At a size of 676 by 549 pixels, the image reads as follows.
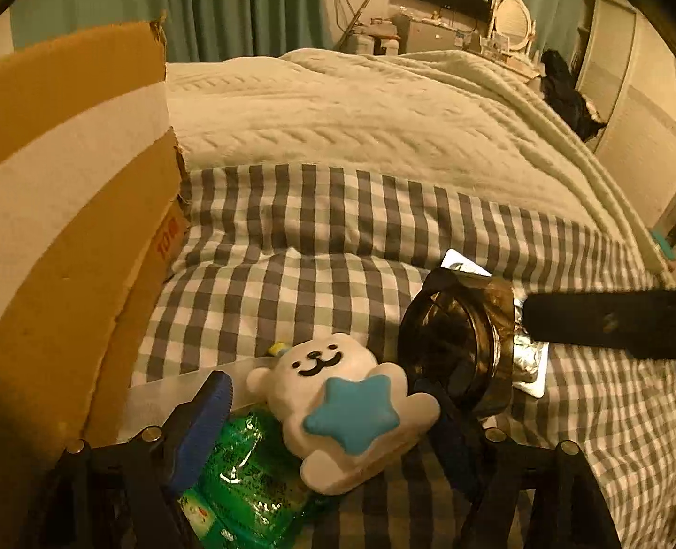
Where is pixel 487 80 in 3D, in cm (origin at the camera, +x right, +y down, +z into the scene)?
(25.8, -33.9, 35.9)

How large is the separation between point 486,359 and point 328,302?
0.083 meters

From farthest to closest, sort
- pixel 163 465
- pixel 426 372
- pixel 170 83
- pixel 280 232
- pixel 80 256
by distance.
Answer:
pixel 170 83
pixel 280 232
pixel 426 372
pixel 80 256
pixel 163 465

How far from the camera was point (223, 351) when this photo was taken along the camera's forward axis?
12.7 cm

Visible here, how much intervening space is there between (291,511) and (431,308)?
0.100 metres

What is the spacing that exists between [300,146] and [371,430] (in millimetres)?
180

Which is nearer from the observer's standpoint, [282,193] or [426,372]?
[426,372]

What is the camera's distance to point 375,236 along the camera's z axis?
172 mm

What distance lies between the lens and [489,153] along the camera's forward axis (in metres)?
0.219

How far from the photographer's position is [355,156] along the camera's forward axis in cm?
18.9

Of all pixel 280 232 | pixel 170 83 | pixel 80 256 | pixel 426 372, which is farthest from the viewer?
pixel 170 83

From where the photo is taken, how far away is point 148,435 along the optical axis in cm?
6.0

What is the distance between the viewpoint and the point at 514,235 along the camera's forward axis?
0.589 feet

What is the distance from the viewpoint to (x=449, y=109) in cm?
28.9

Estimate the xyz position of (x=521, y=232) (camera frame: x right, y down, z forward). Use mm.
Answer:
(136, -33, 181)

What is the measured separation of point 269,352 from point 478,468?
102 millimetres

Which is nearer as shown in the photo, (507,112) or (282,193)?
(282,193)

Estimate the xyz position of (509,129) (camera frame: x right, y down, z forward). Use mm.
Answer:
(222, -192, 288)

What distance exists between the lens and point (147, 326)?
0.427ft

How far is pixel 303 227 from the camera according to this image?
17.0cm

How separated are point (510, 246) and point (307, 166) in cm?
15.1

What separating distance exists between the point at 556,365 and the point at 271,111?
0.288 metres

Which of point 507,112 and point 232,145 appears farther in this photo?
point 507,112
